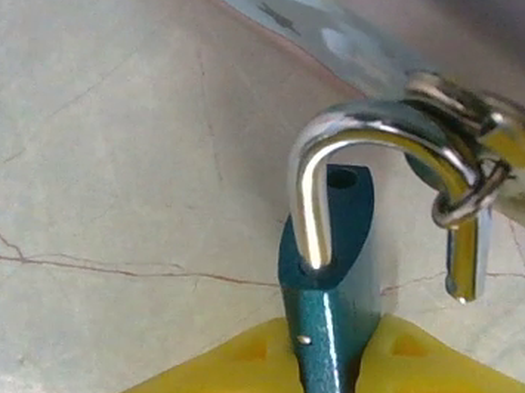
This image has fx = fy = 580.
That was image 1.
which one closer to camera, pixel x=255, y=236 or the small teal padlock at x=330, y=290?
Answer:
the small teal padlock at x=330, y=290
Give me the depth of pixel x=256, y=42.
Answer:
0.095m
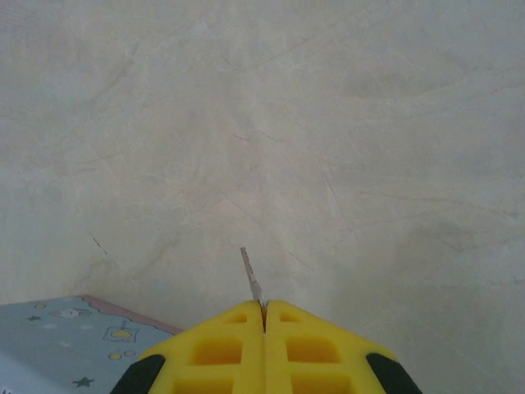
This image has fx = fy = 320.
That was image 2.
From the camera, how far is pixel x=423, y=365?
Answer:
0.120m
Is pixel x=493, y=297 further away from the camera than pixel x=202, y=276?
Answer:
no
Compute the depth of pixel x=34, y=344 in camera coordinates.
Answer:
0.125m
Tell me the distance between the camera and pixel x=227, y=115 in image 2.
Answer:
0.179m
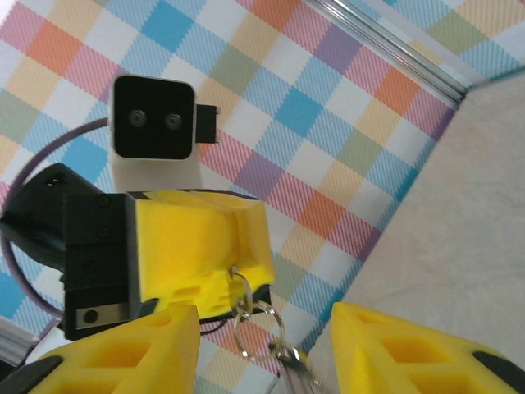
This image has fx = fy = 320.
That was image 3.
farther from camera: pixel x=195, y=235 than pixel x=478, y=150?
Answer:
no
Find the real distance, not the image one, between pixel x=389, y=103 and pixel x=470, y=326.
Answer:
0.536m
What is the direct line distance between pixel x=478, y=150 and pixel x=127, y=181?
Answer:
0.611m
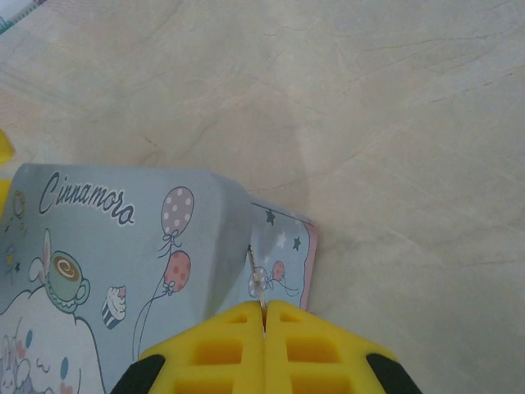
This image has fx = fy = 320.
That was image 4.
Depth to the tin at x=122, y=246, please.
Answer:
0.119m
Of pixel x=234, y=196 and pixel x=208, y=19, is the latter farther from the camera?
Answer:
yes
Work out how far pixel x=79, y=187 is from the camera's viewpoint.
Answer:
0.144m
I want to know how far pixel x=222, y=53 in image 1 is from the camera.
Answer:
0.096m
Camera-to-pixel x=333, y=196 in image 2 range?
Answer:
0.145m
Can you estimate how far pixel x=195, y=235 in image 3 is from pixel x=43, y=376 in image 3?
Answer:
0.050m
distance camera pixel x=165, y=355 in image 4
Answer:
0.064m
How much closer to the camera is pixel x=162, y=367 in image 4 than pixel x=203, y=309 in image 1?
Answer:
0.041m
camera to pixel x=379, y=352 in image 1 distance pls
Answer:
0.081m
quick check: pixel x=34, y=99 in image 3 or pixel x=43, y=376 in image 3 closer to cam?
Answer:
pixel x=43, y=376 in image 3
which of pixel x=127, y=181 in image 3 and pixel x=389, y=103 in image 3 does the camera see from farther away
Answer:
pixel x=389, y=103 in image 3
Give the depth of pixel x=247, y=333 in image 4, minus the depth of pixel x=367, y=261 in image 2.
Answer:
-0.062m
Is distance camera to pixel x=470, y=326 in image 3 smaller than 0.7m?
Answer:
yes
